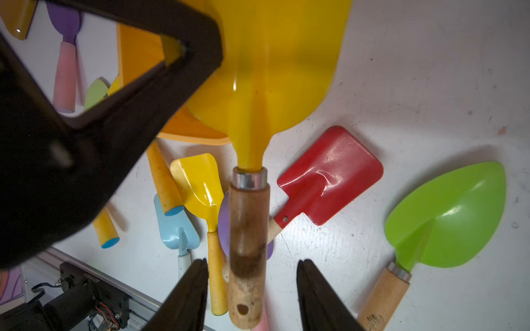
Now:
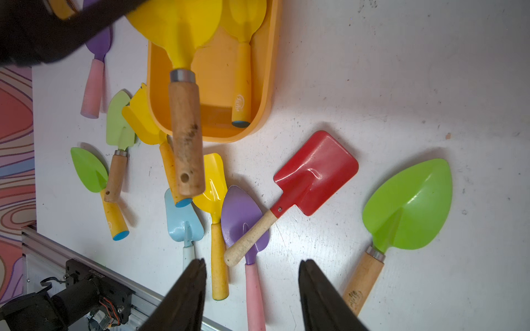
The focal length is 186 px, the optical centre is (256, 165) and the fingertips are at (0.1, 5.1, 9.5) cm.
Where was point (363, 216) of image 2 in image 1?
[385, 228]
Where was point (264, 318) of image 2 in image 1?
[268, 329]
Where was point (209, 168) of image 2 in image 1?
[201, 169]
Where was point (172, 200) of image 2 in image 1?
[161, 208]
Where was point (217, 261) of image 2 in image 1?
[215, 273]
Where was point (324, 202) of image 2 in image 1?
[338, 210]
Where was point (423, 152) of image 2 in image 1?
[466, 152]
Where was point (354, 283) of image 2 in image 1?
[373, 305]
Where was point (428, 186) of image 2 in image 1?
[473, 195]
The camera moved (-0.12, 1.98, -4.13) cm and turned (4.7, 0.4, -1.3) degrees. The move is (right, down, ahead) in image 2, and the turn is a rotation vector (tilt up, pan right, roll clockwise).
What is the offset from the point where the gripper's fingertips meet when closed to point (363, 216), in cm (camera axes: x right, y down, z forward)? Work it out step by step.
Same point in image 1: (385, 228)
Lens distortion: small
Corrected for the turn = (385, 228) rotated by (-4.7, -0.4, 1.3) degrees = (386, 248)
Parallax in y = 248 - 216 = 32 px
Pixels from centre = 248 - 165 = 83 px
Depth = (focal length * move down - pixels from centre * move ahead) / parallax = (186 * 1.98 - 83 * (-4.13)) / 32 = (368.28 - (-342.79)) / 32 = 711.07 / 32 = 22.2 cm
Right of the camera: about 12.8 cm
Down from the camera: about 5.8 cm
Offset = (right, down, depth) - fingertips = (12.8, 5.8, 22.2) - (0.1, 5.1, 9.5) = (12.7, 0.7, 12.7) cm
Between the fingers? no
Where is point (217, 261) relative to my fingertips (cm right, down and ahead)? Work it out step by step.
Same point in image 1: (215, 273)
Lens distortion: small
Corrected for the turn = (215, 273) rotated by (-4.7, -0.4, 1.3) degrees = (209, 294)
Parallax in y = 294 - 261 = 33 px
Pixels from centre = 294 - 165 = 129 px
Depth = (focal length * move down - pixels from centre * move ahead) / parallax = (186 * 1.98 - 129 * (-4.13)) / 33 = (368.28 - (-532.77)) / 33 = 901.05 / 33 = 27.3 cm
Right of the camera: about -5.8 cm
Down from the camera: about 13.2 cm
Offset = (right, down, depth) - fingertips = (-5.8, 13.2, 27.3) - (0.1, 5.1, 9.5) = (-5.9, 8.1, 17.8) cm
Between the fingers? no
